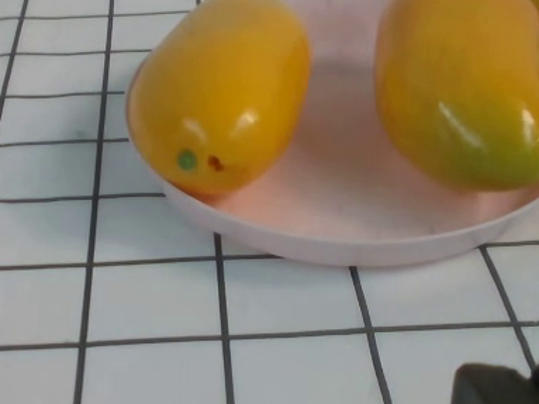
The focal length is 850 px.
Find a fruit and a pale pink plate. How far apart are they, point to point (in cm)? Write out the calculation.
Fruit: at (218, 89), depth ≈ 29.8 cm
Pale pink plate: at (341, 202), depth ≈ 33.3 cm
Difference in the image plane ≈ 6.2 cm
Depth difference = 33.3 - 29.8 = 3.5 cm
Total distance = sqrt(difference in the image plane^2 + depth difference^2) = sqrt(6.2^2 + 3.5^2) = 7.1 cm
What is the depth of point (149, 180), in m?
0.351
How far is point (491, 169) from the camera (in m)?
0.296
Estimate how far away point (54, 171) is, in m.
0.359
